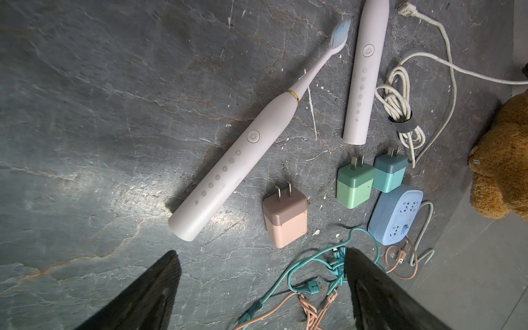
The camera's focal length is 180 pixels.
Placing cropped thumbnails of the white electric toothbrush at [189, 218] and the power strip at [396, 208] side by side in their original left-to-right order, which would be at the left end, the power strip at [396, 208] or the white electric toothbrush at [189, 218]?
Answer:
the white electric toothbrush
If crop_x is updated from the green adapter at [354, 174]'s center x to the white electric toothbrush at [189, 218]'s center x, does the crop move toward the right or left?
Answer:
left
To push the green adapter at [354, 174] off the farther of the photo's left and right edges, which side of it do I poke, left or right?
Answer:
right
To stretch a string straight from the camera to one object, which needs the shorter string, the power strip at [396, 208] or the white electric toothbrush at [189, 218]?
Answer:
the white electric toothbrush
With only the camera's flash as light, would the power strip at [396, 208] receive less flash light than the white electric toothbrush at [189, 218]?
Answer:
yes
